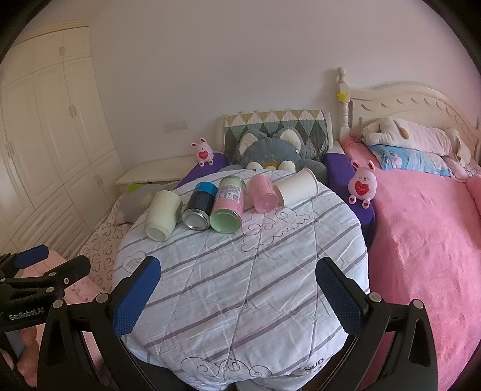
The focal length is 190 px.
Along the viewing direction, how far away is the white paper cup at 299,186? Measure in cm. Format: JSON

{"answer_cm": 39.1}

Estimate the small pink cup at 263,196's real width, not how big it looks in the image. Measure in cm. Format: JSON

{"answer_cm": 5.8}

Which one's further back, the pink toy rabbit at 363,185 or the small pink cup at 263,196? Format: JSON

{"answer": "pink toy rabbit"}

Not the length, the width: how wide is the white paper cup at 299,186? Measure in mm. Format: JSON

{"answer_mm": 63}

